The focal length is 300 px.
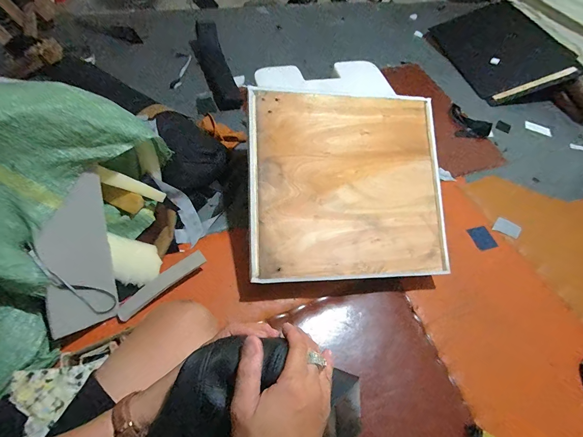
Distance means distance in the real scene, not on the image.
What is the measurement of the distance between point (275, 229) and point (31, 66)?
4.354 feet

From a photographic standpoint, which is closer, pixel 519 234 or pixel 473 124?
pixel 519 234

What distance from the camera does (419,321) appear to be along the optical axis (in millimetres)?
812

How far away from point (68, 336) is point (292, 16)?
6.182 feet

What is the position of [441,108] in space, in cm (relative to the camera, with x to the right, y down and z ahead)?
(64.2, -47.0, 127.1)

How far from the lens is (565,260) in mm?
965

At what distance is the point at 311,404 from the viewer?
284mm

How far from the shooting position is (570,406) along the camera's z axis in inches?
29.54

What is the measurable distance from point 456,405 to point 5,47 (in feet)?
6.510

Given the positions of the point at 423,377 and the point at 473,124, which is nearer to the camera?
the point at 423,377

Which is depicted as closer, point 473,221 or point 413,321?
point 413,321

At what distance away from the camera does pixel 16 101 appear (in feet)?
1.705

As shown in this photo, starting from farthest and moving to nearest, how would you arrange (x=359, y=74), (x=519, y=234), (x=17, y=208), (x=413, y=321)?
(x=359, y=74) → (x=519, y=234) → (x=413, y=321) → (x=17, y=208)

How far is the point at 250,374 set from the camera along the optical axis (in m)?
0.291

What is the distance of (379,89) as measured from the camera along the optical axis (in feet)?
3.879

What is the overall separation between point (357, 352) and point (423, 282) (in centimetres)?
28.7

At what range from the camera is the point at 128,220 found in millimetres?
768

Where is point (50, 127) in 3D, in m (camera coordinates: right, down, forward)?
(-0.458, -0.172, 0.562)

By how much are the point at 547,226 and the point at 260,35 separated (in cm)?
158.8

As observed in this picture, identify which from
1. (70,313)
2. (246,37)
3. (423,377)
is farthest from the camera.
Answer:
(246,37)

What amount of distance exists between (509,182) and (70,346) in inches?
57.95

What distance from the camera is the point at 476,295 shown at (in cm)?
90.9

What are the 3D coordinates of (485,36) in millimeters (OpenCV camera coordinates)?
(1073, -1008, 1644)
